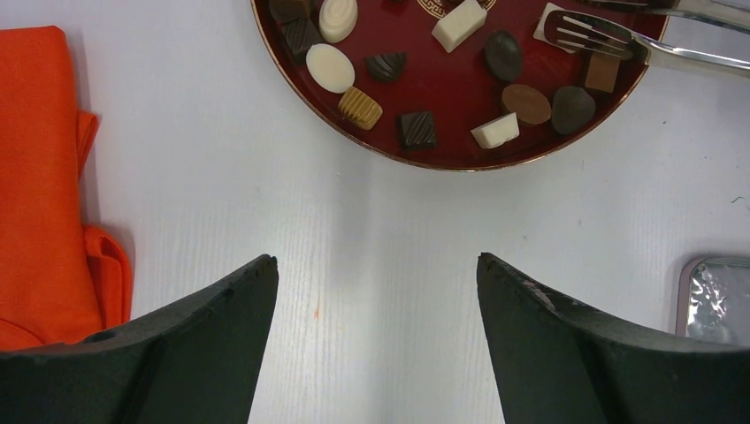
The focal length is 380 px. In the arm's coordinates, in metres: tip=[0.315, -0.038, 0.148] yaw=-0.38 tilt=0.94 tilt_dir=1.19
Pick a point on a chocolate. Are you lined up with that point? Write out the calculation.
Chocolate: at (384, 65)
Going straight down, the gripper lands at: (379, 248)
Offset right in the image ≈ 0.005 m
Offset up in the image ≈ 0.128 m
Image right, in the arm's axes = (cos(yaw), sin(yaw)) = (cos(-0.38), sin(-0.38)) = (0.929, -0.371)
Image up, in the arm's axes = (-sin(yaw), cos(yaw)) = (0.371, 0.929)
Move = offset right × image right + offset up × image up = 0.005 × (0.929, -0.371) + 0.128 × (0.371, 0.929) = (0.052, 0.117) m
Goal = tip + move = (0.315, -0.038) + (0.052, 0.117) = (0.367, 0.079) m
Length of the move = √(0.052² + 0.117²) = 0.128 m
Lined up (within 0.02 m)? 0.128 ≥ 0.02, so no
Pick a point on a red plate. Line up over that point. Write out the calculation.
Red plate: at (446, 84)
Going straight down, the gripper lands at: (379, 248)
Offset right in the image ≈ 0.051 m
Offset up in the image ≈ 0.122 m
Image right, in the arm's axes = (cos(yaw), sin(yaw)) = (cos(-0.38), sin(-0.38)) = (0.929, -0.371)
Image up, in the arm's axes = (-sin(yaw), cos(yaw)) = (0.371, 0.929)
Move = offset right × image right + offset up × image up = 0.051 × (0.929, -0.371) + 0.122 × (0.371, 0.929) = (0.093, 0.094) m
Goal = tip + move = (0.315, -0.038) + (0.093, 0.094) = (0.408, 0.056) m
Length of the move = √(0.093² + 0.094²) = 0.132 m
Lined up already (within 0.02 m)? 0.132 ≥ 0.02, so no
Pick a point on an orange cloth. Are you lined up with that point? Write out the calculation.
Orange cloth: at (66, 274)
Going straight down, the gripper lands at: (379, 248)
Offset right in the image ≈ -0.217 m
Offset up in the image ≈ -0.015 m
Image right, in the arm's axes = (cos(yaw), sin(yaw)) = (cos(-0.38), sin(-0.38)) = (0.929, -0.371)
Image up, in the arm's axes = (-sin(yaw), cos(yaw)) = (0.371, 0.929)
Move = offset right × image right + offset up × image up = -0.217 × (0.929, -0.371) + (-0.015) × (0.371, 0.929) = (-0.207, 0.067) m
Goal = tip + move = (0.315, -0.038) + (-0.207, 0.067) = (0.108, 0.029) m
Length of the move = √((-0.207)² + 0.067²) = 0.218 m
Lined up (within 0.02 m)? 0.218 ≥ 0.02, so no
